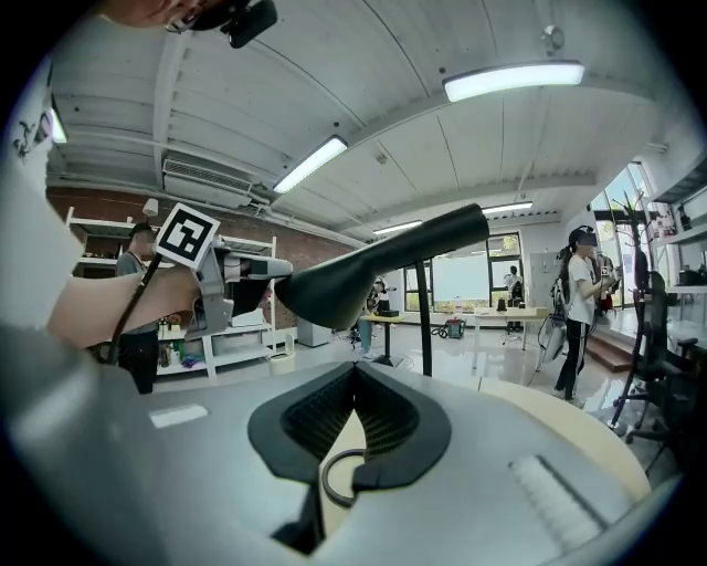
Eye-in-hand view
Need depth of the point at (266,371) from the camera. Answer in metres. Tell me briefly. Roughly 1.81 metres.
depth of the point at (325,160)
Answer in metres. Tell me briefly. It's 1.40 metres away.
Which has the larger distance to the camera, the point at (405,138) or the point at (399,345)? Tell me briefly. The point at (399,345) is more distant.
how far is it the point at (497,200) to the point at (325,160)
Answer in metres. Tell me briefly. They're about 3.09 metres apart.
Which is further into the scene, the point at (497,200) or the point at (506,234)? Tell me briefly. The farther one is the point at (506,234).
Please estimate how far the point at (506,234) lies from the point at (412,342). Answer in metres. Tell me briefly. Somewhere around 3.41 metres.
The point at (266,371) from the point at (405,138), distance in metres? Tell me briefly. It comes to 3.19 metres.
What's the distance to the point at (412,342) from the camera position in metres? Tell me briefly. Depth: 3.09 metres.
